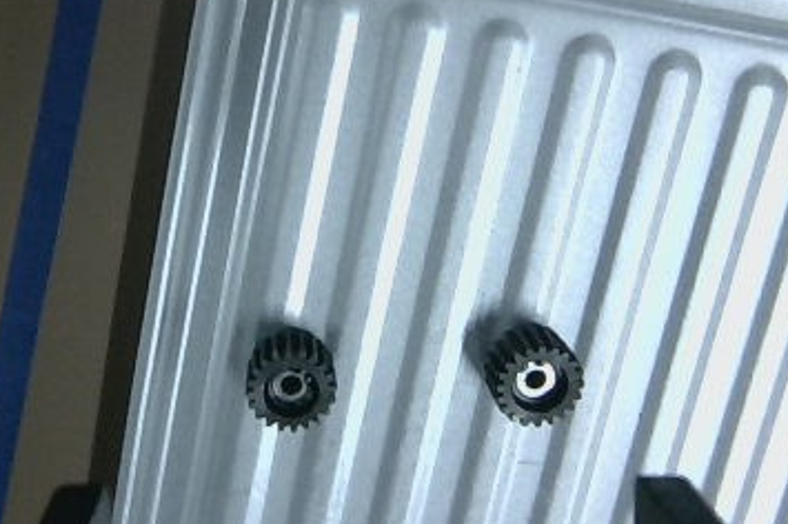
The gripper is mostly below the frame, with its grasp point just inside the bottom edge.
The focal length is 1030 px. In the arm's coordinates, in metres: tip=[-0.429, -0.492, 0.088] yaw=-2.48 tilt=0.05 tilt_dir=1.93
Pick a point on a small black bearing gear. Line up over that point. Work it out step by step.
Small black bearing gear: pixel (289, 369)
Spot straight below the gripper: (345, 325)
Offset right in the picture: about -0.013 m
Offset up in the picture: about -0.007 m
Picture right, in the arm's axes = (cos(yaw), sin(yaw)) = (cos(-2.48), sin(-2.48)) = (-0.789, -0.614)
Picture up, in the arm's axes = (-sin(yaw), cos(yaw)) = (0.614, -0.789)
Move = offset right * picture right + offset up * picture up = -0.013 * (-0.789, -0.614) + (-0.007) * (0.614, -0.789) = (0.006, 0.014) m
Target = tip + move = (-0.429, -0.492) + (0.006, 0.014) = (-0.423, -0.478) m
Length of the move = sqrt(0.006^2 + 0.014^2) = 0.015 m
Lined up before moving (within 0.02 m)? 0.015 < 0.02, so yes
